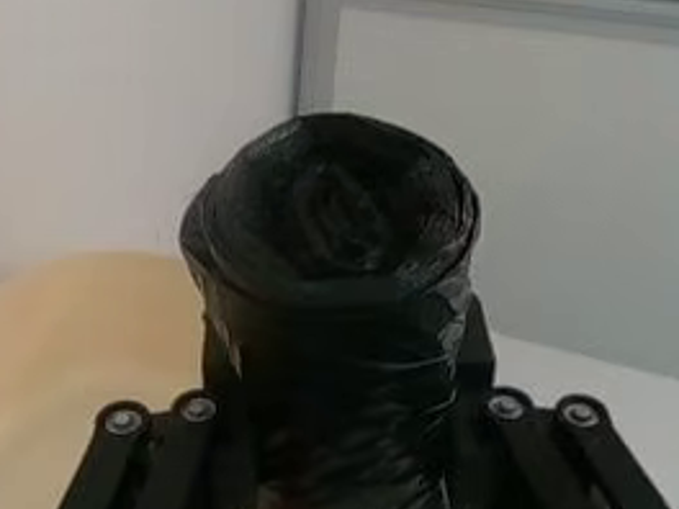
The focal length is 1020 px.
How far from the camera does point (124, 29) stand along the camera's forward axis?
648 millimetres

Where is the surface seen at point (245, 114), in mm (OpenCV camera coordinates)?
(-77, -116, 833)

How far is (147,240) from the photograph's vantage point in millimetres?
737

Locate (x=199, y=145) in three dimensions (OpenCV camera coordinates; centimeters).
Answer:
(-10.7, -8.4, 77.3)

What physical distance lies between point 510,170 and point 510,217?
4.0 cm

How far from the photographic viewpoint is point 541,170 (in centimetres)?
85.3

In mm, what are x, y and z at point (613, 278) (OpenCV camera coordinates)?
(231, 20, 856)

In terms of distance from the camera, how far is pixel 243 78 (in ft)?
2.676

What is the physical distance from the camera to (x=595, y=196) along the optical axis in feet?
2.771

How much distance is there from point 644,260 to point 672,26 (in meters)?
0.192

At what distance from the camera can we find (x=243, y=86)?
820mm

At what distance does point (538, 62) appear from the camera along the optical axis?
0.834 meters

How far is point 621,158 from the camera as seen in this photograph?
0.830 meters

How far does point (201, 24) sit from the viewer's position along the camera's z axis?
733 millimetres
